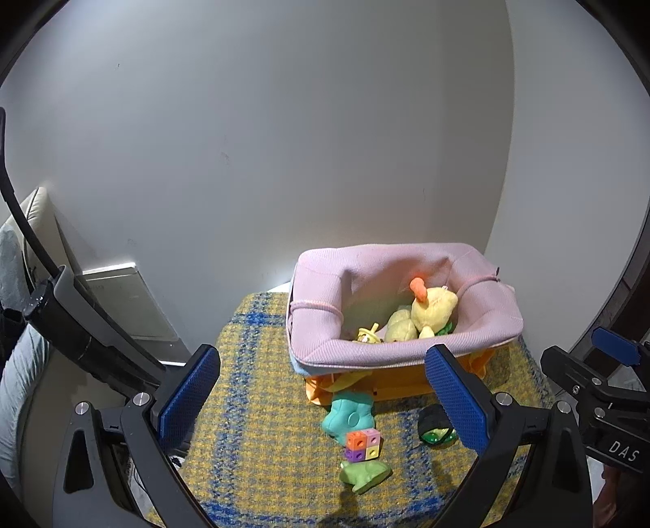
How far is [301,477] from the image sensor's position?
246 millimetres

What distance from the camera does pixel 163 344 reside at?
0.745 metres

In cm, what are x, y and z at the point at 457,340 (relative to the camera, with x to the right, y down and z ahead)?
(14.8, 7.0, 23.8)

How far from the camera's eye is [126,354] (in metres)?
0.484

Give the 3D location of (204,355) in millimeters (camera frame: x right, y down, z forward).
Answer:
(-49, 33, 93)

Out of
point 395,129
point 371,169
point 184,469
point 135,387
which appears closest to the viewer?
point 184,469

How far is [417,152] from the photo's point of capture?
394mm

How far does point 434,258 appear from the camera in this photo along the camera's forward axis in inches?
14.20

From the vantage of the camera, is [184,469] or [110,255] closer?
[184,469]

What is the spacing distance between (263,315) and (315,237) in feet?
0.621

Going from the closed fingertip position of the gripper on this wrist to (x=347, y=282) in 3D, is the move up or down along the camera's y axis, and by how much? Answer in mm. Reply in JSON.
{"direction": "up", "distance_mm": 25}

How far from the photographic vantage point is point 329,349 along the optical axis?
24.8 cm

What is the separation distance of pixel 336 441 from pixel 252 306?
0.316 metres

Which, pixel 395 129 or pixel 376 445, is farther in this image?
pixel 395 129

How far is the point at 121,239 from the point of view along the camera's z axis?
0.479 meters

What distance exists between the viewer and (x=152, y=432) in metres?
0.049

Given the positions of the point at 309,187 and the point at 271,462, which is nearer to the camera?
the point at 271,462

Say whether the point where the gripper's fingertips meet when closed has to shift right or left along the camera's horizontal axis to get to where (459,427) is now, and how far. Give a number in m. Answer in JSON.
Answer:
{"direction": "right", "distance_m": 0.050}

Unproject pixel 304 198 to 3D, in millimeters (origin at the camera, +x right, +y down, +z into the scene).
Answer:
(-33, -146, 451)

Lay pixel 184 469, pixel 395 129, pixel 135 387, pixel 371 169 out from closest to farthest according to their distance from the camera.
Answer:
pixel 184 469, pixel 395 129, pixel 371 169, pixel 135 387

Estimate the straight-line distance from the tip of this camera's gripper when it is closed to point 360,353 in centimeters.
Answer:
12.3

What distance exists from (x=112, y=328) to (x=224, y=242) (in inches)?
14.85

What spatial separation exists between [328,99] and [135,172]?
0.414 meters

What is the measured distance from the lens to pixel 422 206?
46.5 cm

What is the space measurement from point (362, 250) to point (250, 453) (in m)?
0.341

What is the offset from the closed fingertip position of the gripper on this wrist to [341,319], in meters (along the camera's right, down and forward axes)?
(0.024, 0.019, 0.177)

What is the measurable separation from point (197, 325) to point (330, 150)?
60.9cm
